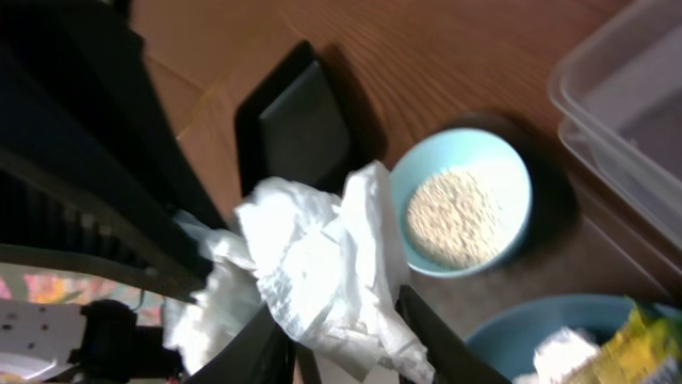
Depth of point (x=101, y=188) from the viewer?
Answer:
around 0.075 meters
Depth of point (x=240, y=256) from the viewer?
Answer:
around 0.087 meters
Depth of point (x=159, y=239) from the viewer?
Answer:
around 0.081 meters
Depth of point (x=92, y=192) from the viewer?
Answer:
around 0.074 meters
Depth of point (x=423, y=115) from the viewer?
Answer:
around 0.380 meters
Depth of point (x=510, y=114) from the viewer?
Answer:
around 0.314 meters
